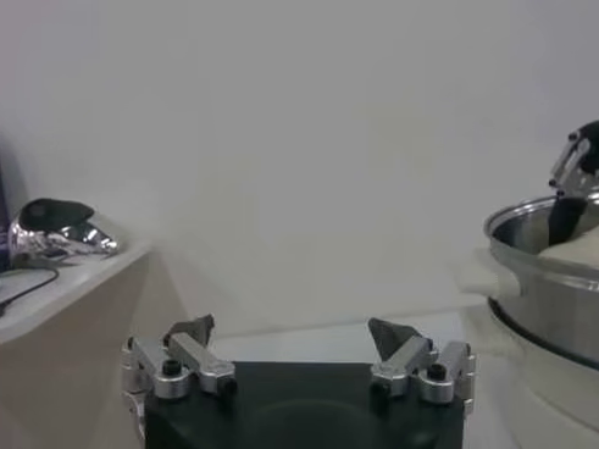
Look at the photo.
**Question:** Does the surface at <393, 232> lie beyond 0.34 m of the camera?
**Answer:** Yep

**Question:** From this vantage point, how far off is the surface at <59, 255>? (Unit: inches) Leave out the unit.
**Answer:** 25.2

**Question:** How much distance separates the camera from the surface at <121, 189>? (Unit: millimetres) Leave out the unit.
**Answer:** 706

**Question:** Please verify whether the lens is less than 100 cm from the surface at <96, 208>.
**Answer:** Yep

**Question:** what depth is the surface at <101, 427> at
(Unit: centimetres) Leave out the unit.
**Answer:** 78.7

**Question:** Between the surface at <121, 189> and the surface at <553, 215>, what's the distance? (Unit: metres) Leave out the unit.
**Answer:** 0.645

